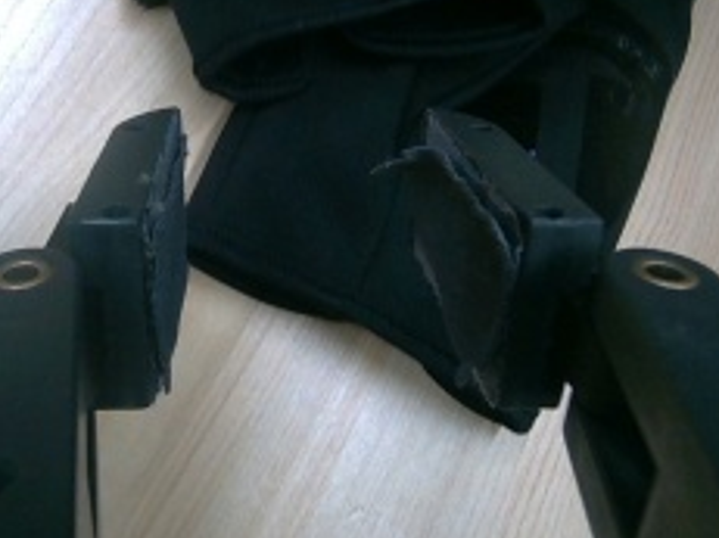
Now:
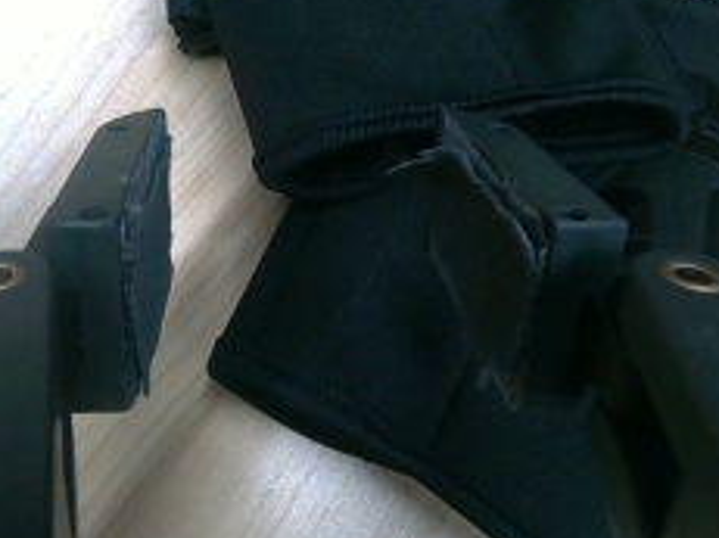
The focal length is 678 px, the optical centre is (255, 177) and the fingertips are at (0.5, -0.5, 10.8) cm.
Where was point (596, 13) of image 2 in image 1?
out of view
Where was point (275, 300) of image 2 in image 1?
[220, 186]
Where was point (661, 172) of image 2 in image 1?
[551, 69]
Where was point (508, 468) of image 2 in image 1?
[425, 301]
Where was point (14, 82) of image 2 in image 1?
out of view
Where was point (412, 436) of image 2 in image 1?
[344, 285]
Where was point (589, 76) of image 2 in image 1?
out of view
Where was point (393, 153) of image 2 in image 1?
[309, 60]
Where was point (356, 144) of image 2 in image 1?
[271, 41]
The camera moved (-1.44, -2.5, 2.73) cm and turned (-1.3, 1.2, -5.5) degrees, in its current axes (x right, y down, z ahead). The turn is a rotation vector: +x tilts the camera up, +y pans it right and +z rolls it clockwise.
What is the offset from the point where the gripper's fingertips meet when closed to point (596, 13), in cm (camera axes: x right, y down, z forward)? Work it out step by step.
Match in image 1: out of view, so can't triangulate
Depth ~ 12.8 cm
Right of the camera = (x - centre x) * depth / focal length = (596 - 255) * 12.8 / 678 = 6.4 cm
Down from the camera = (y - centre y) * depth / focal length = (13 - 177) * 12.8 / 678 = -3.1 cm
From the fingertips = (right, down, depth) - fingertips = (6.4, -3.1, 12.8) - (0.5, -0.5, 10.8) = (5.9, -2.6, 2.0) cm
Between the fingers? no
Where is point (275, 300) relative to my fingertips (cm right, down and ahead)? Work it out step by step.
Match in image 1: (220, 186)
Lens distortion: small
Corrected for the turn = (220, 186) rotated by (1.3, -1.2, 5.5) degrees = (206, 167)
Disparity in y = 167 - 300 = -133 px
Pixels from centre = 167 - 177 = -10 px
Depth = (focal length * move down - pixels from centre * move ahead) / disparity = (678 * (-2.5) - (-10) * 2.73) / (-133) = (-1695 - (-27.3)) / (-133) = -1667.7 / (-133) = 12.5 cm
Right of the camera = (x - centre x) * depth / focal length = (275 - 255) * 12.5 / 678 = 0.4 cm
Down from the camera = (y - centre y) * depth / focal length = (300 - 177) * 12.5 / 678 = 2.3 cm
From the fingertips = (right, down, depth) - fingertips = (0.4, 2.3, 12.5) - (0.5, -0.5, 10.8) = (-0.1, 2.8, 1.7) cm
Between the fingers? no
